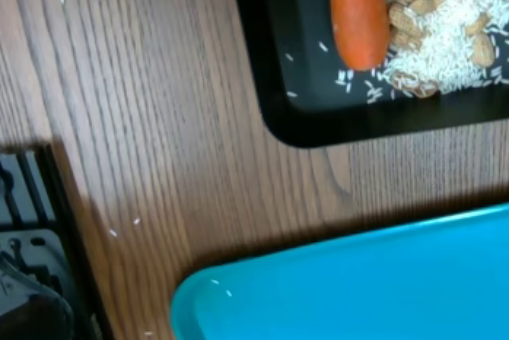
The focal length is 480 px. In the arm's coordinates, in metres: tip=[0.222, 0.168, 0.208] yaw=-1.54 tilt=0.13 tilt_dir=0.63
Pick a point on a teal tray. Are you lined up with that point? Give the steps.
Teal tray: at (358, 324)
Spot straight below the gripper: (317, 93)
Error right in the image ≈ 0.035 m
Error up in the image ≈ -0.174 m
Image right, in the arm's axes = (cos(yaw), sin(yaw)) = (cos(-1.54), sin(-1.54)) = (0.031, -1.000)
Image up, in the arm's axes = (-sin(yaw), cos(yaw)) = (1.000, 0.031)
Move = error right · image right + error up · image up = 0.035 · (0.031, -1.000) + (-0.174) · (1.000, 0.031) = (-0.173, -0.040) m
Goal = tip + move = (0.222, 0.168) + (-0.173, -0.040) = (0.049, 0.128) m
Length of the move = √((-0.173)² + (-0.040)²) = 0.178 m
Lined up (within 0.02 m)? 0.178 ≥ 0.02, so no
